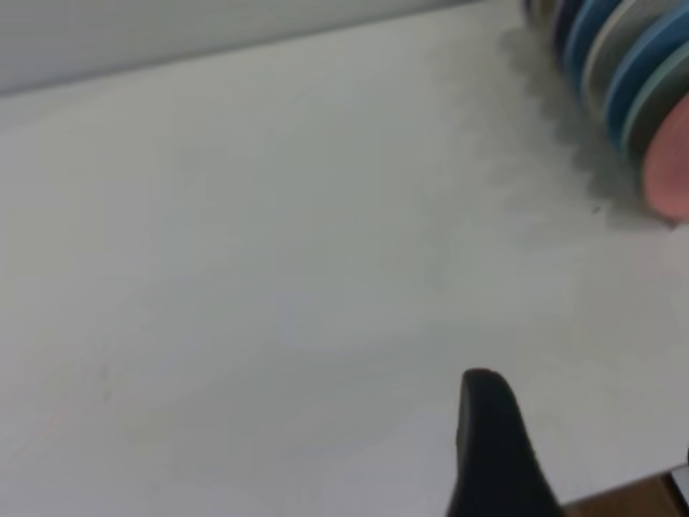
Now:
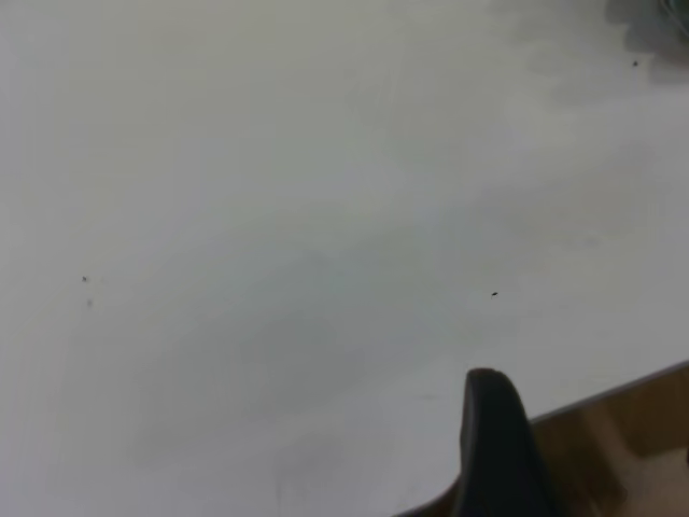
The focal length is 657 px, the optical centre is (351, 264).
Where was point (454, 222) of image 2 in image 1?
[429, 360]
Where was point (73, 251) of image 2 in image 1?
[84, 369]
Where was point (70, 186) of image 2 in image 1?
[85, 307]
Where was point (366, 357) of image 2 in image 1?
[344, 486]
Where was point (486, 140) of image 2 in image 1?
[460, 285]
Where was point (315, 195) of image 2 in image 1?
[307, 327]
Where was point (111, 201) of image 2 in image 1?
[122, 323]
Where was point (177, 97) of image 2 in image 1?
[188, 227]
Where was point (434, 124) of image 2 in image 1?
[415, 266]
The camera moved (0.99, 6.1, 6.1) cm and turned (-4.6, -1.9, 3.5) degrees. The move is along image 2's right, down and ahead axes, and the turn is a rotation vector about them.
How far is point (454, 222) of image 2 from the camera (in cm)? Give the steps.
Same point in image 1: (429, 360)
Lens distortion: small
Corrected for the turn = (429, 360) rotated by (4.6, 1.9, -3.5) degrees = (455, 301)
Disparity in y = 301 - 222 = 79 px
Pixels from centre = 301 - 264 = 37 px
Depth = (focal length × move down - pixels from centre × move ahead) / disparity = (657 × 6.1 - 37 × 6.1) / 79 = (4007.7 - 225.7) / 79 = 3782 / 79 = 47.9 cm
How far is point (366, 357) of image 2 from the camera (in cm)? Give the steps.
Same point in image 1: (344, 486)
Lens distortion: small
Corrected for the turn = (344, 486) rotated by (4.6, 1.9, -3.5) degrees = (377, 428)
Disparity in y = 428 - 357 = 71 px
Pixels from centre = 428 - 264 = 164 px
Depth = (focal length × move down - pixels from centre × move ahead) / disparity = (657 × 6.1 - 164 × 6.1) / 71 = (4007.7 - 1000.4) / 71 = 3007.3 / 71 = 42.4 cm
